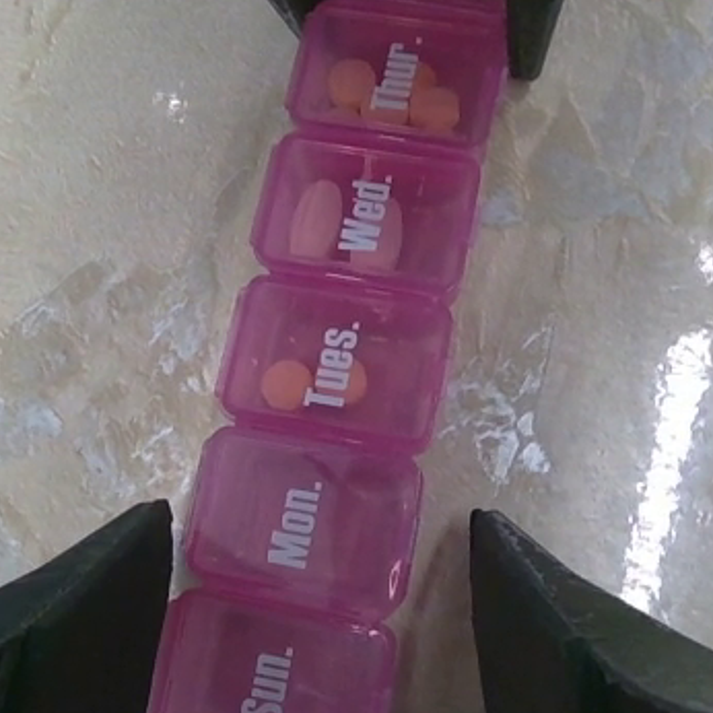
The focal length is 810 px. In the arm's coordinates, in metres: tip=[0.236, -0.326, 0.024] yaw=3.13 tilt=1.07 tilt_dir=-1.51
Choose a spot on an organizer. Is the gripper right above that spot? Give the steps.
Organizer: at (275, 674)
Spot straight below the gripper: (319, 536)
Error right in the picture ~ -0.008 m
Error up in the picture ~ -0.024 m
Picture right, in the arm's axes = (cos(yaw), sin(yaw)) = (cos(3.13), sin(3.13)) = (-1.000, 0.012)
Picture up, in the arm's axes = (-sin(yaw), cos(yaw)) = (-0.012, -1.000)
Move = error right * picture right + error up * picture up = -0.008 * (-1.000, 0.012) + (-0.024) * (-0.012, -1.000) = (0.008, 0.024) m
New position = tip + move = (0.236, -0.326) + (0.008, 0.024) = (0.244, -0.302) m
Distance to move = sqrt(0.008**2 + 0.024**2) = 0.025 m
Lined up (within 0.02 m)? 0.025 >= 0.02, so no
